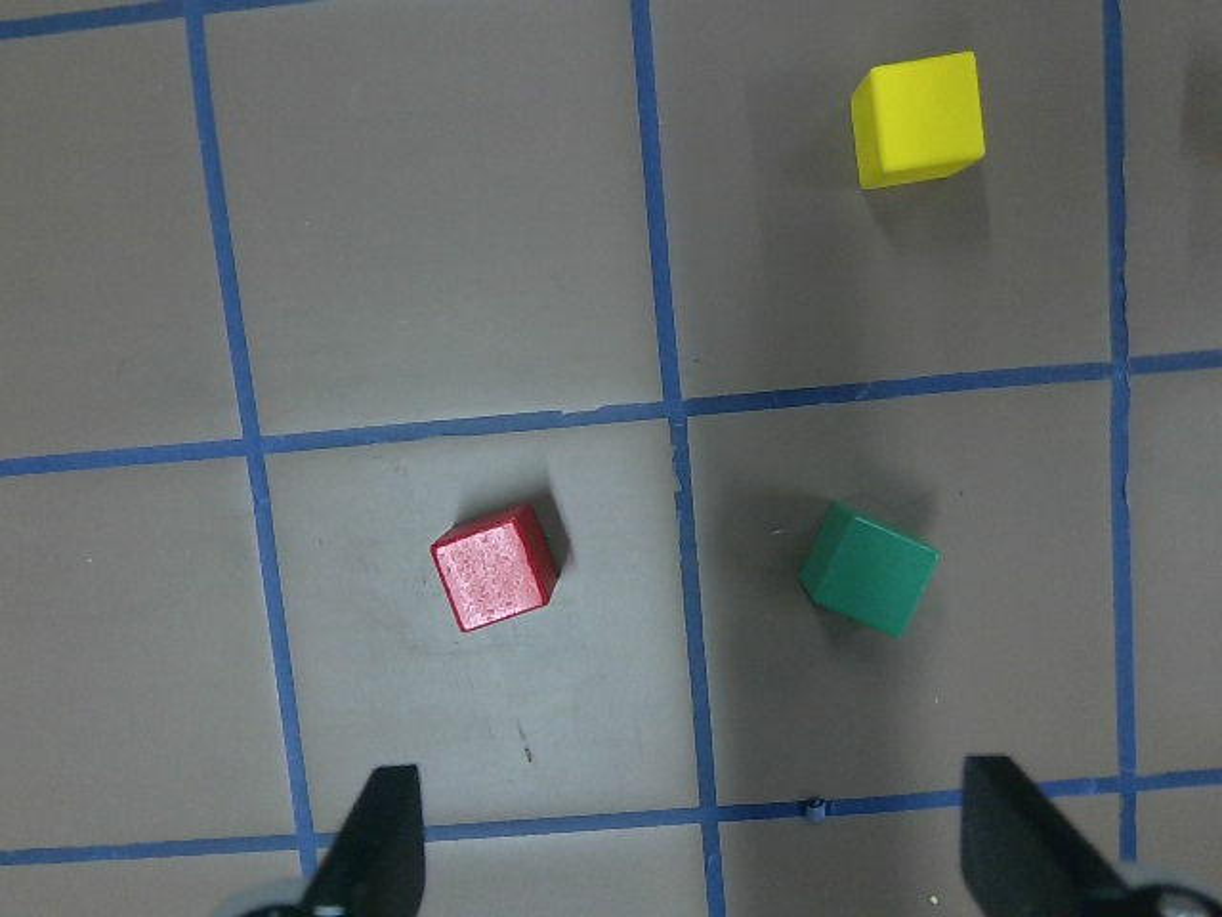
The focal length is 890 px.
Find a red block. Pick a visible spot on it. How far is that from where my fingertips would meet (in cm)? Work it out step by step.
Where the fingertips would meet: pixel (684, 779), depth ≈ 16.0 cm
Red block: pixel (493, 562), depth ≈ 45.5 cm
Forward = object depth - fingertip depth = 45.5 - 16.0 = 29.5 cm
Right of the fingertips ≈ -7.5 cm
Down from the fingertips ≈ -0.6 cm
Straight-line distance = sqrt(forward^2 + right^2 + down^2) = sqrt(29.5^2 + (-7.5)^2 + (-0.6)^2) = 30.4 cm
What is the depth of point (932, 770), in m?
0.509
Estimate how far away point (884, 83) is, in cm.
42.0
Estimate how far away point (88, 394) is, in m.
0.500
